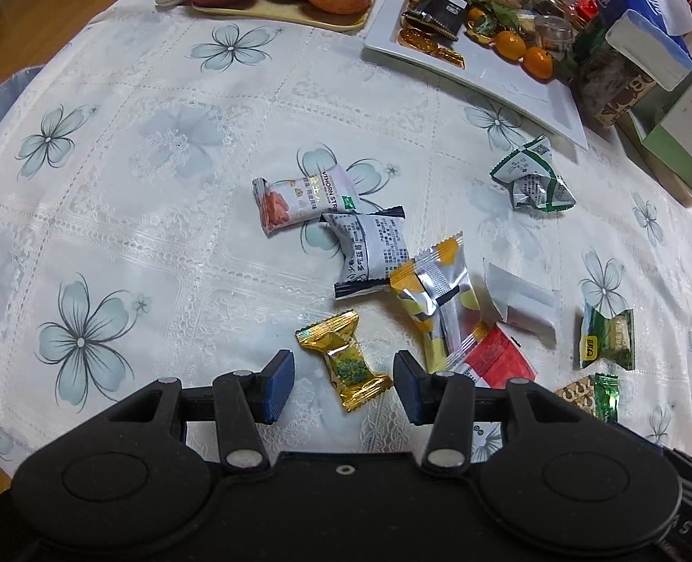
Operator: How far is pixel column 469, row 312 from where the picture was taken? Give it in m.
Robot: It's about 0.192 m away.
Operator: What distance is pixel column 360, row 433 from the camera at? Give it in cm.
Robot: 17.7 cm from the camera.
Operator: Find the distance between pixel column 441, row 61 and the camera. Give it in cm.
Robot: 25.9 cm from the camera.
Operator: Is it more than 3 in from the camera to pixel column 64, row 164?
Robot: Yes.
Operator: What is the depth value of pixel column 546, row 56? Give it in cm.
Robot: About 29.3 cm from the camera.
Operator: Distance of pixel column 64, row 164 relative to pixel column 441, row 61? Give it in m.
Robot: They're about 0.333 m apart.
